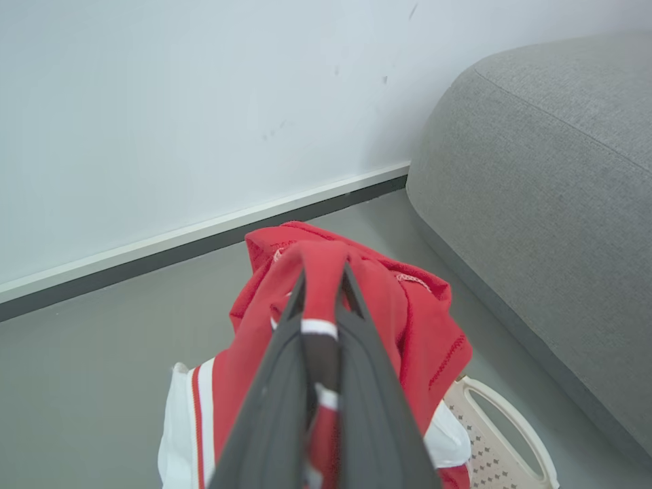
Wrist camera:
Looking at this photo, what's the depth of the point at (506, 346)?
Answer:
Somewhere near 49.6 centimeters.
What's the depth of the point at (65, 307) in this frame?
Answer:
Estimated at 49.1 centimeters.
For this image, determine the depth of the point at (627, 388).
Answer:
31.8 centimeters or so.
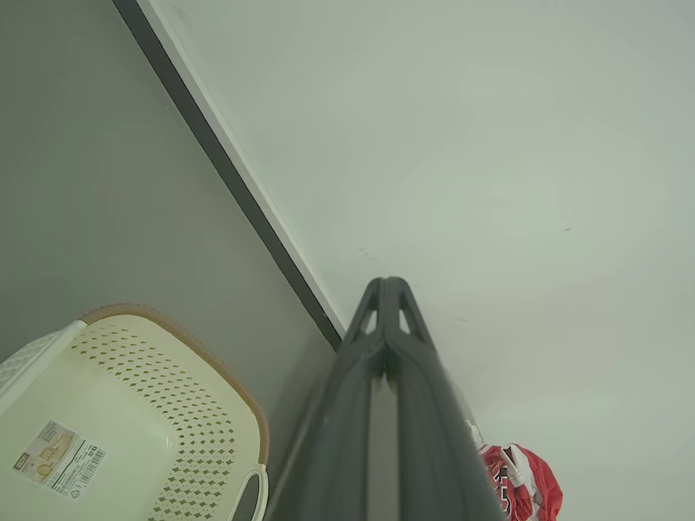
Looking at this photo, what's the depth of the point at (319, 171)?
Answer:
Somewhere near 64.0 centimeters.
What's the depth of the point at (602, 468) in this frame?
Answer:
Estimated at 93.0 centimeters.
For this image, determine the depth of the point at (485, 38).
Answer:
48.4 centimeters or so.
